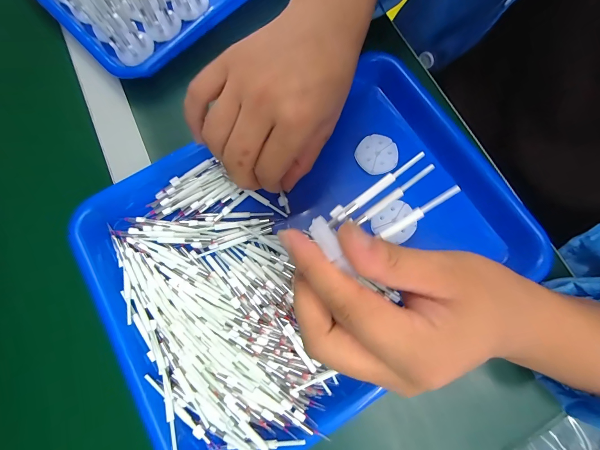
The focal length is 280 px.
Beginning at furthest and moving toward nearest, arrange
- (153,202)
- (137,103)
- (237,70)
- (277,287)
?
(137,103), (153,202), (277,287), (237,70)

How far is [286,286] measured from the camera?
22.6 centimetres

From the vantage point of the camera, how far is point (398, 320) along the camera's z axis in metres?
0.125

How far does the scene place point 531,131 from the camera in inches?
10.74

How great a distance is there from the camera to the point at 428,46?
0.315 meters

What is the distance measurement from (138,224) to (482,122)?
1.171 feet

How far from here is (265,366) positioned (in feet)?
0.670

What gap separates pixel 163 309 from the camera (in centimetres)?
22.5

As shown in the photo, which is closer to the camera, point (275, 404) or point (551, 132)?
point (275, 404)

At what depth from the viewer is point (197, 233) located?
0.244 meters

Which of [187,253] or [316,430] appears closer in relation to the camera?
[316,430]

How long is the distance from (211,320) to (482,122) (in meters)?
0.330

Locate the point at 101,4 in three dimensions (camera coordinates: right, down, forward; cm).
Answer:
(-20.6, -22.9, 28.8)

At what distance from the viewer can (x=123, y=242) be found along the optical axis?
24.4cm

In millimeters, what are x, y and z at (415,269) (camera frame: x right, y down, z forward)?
(57, 22, 137)

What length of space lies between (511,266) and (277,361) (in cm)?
20.4

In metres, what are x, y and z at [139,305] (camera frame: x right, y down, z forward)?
(-0.130, 0.065, 0.228)

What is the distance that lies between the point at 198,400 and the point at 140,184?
0.592ft

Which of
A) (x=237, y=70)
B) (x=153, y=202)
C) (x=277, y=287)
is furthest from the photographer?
(x=153, y=202)

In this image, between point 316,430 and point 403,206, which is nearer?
point 316,430

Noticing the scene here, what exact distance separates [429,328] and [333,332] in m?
0.045

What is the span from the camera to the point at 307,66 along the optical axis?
7.30 inches

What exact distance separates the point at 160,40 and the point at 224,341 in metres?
0.312
